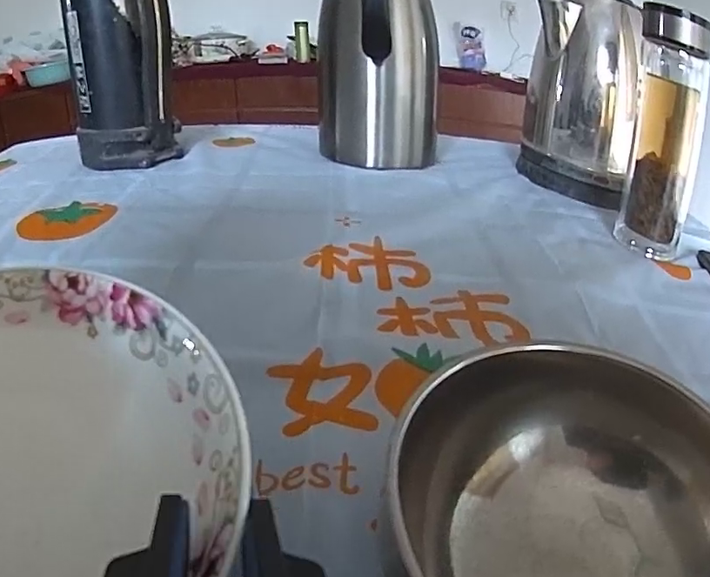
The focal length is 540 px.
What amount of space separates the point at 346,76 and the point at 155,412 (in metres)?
0.456

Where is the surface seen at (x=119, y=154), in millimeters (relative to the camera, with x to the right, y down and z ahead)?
(-245, -154, 528)

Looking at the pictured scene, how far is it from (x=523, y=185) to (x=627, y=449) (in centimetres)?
44.3

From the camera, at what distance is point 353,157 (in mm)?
552

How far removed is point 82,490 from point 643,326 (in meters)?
0.330

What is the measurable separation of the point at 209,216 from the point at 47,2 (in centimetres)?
274.6

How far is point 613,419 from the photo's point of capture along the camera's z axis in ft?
0.520

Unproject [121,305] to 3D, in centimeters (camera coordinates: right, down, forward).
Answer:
(-7.7, 0.4, 16.4)

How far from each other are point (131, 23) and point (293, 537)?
518 millimetres

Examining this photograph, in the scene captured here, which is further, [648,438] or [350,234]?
[350,234]

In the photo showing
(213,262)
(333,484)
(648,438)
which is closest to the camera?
(648,438)

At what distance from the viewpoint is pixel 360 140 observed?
0.543 m

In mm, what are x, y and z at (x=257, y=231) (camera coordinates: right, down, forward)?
(-69, -42, 384)

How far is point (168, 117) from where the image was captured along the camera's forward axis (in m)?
0.538

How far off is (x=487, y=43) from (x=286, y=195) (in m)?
2.306

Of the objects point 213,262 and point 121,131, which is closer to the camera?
point 213,262

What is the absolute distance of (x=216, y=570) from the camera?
3.81 inches

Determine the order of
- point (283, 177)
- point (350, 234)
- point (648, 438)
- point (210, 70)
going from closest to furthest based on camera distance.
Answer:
point (648, 438) < point (350, 234) < point (283, 177) < point (210, 70)

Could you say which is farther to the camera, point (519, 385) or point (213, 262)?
point (213, 262)

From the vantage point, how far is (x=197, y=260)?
13.30 inches

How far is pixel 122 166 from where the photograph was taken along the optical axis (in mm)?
532

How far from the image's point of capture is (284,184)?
48.8 cm

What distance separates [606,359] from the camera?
0.543 feet
